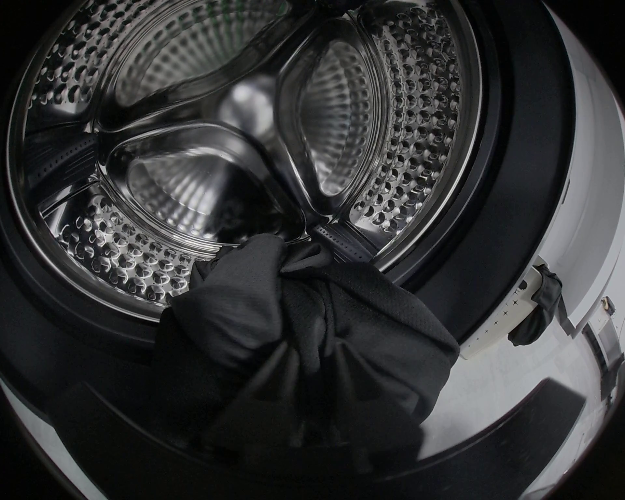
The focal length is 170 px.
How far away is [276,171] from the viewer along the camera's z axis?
0.259 meters

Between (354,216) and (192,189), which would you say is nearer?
(192,189)

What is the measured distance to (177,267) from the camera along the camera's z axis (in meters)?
0.205

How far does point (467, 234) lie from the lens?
0.312ft

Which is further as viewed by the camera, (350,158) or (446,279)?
(350,158)

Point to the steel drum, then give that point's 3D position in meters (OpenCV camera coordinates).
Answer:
(194, 163), at (-0.182, -0.133, 0.212)

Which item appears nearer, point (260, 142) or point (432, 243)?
point (432, 243)

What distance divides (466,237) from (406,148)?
21.6cm

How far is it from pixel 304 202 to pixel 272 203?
0.198ft

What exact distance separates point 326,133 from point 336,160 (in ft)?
0.187

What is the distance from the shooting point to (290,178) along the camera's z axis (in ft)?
0.901

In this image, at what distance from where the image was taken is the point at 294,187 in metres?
0.288

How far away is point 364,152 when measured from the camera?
30.0cm

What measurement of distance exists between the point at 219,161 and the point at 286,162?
107mm

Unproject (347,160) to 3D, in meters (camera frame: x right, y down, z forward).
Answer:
(0.071, -0.179, 0.313)

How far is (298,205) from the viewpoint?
31.4 cm

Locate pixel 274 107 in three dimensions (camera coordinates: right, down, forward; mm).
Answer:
(-54, -203, 195)

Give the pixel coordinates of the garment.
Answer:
[307,326]

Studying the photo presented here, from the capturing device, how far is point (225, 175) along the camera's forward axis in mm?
241
